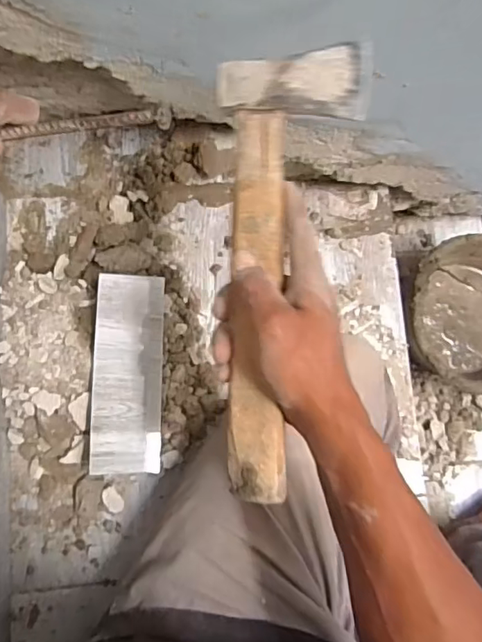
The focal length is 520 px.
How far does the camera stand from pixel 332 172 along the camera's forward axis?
693 millimetres

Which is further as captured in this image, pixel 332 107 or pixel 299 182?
pixel 299 182

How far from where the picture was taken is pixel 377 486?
302 mm

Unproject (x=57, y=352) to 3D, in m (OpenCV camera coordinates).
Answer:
(-0.181, 0.031, 0.511)

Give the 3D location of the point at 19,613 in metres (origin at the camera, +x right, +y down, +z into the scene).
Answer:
(-0.212, 0.280, 0.508)

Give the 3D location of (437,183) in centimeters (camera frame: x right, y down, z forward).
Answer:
(29.3, -20.7, 77.7)

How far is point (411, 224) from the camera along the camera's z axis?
101.4 centimetres

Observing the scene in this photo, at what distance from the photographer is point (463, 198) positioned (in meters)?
0.886

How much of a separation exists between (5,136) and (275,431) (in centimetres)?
31.9

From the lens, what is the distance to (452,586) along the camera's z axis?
0.293 meters

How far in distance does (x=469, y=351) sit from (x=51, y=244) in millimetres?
707

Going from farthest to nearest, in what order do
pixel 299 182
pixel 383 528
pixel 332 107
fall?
pixel 299 182 > pixel 332 107 > pixel 383 528

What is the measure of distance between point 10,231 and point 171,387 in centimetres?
24.0

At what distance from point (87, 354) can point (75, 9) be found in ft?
0.968

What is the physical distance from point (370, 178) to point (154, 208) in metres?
0.336

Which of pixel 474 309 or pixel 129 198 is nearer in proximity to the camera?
pixel 129 198

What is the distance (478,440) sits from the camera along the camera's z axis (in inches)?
38.68

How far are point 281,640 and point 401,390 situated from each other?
0.451 m

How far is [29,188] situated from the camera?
0.558 metres

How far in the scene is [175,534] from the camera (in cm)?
44.9

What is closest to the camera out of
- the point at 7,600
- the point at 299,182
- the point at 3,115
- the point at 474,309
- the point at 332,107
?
the point at 332,107

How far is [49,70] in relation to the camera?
46.1 centimetres

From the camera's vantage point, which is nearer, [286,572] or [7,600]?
[286,572]
